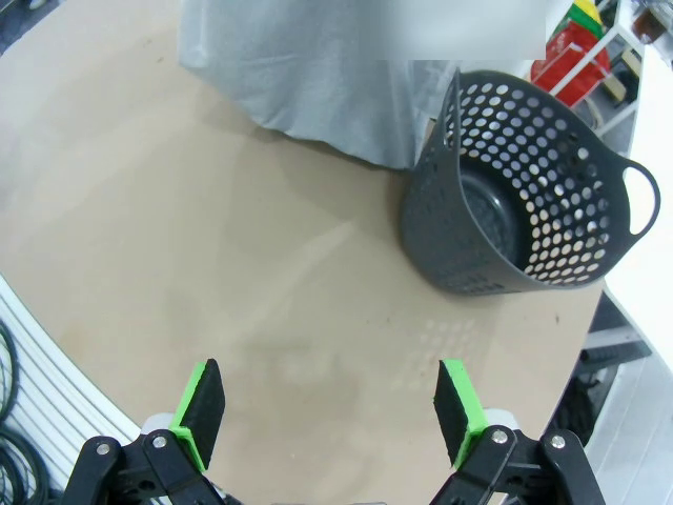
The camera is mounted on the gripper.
> How far back from the lens is pixel [526, 264]? Tell me briefly.
I'd say 51.5cm.
> i need the depth for pixel [619, 174]
Tell me briefly.
Roughly 36.6cm from the viewpoint.
> What's the range from the camera to pixel [194, 277]? Tell me briefly.
Looks like 44.6cm.
> how about pixel [490, 483], is it farther than 20cm from the camera
Write 1 for yes and 0 for no.
0
> Does pixel [508, 240] appear deeper in the image than pixel [453, 235]? Write 1 for yes and 0 for no.
1
> What's the distance to pixel [651, 116] from the camera position? Tell me briefly.
Roughly 79.3cm.
> Calculate the distance from pixel [526, 264] to pixel [453, 235]. Tell me briefly.
About 23.6cm apart.
